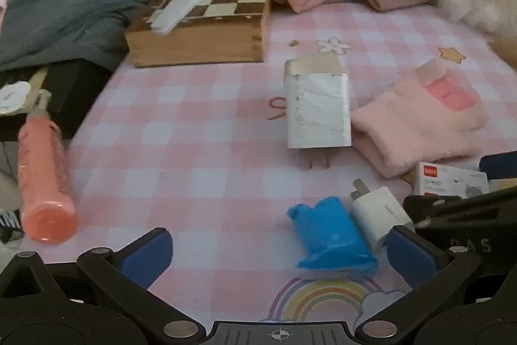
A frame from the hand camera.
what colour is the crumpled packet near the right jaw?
bright blue
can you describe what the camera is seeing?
A gripper is over a checked cloth with a small crumpled packet, plug-in adapters, a fuzzy fabric item, a bottle and a wooden box with a checkered top.
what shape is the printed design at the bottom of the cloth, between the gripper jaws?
a rainbow arch
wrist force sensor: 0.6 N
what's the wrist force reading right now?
0.6 N
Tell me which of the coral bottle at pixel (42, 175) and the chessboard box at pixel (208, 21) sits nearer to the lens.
The coral bottle.
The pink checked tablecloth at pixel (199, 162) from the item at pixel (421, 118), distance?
Approx. 6.9 in.
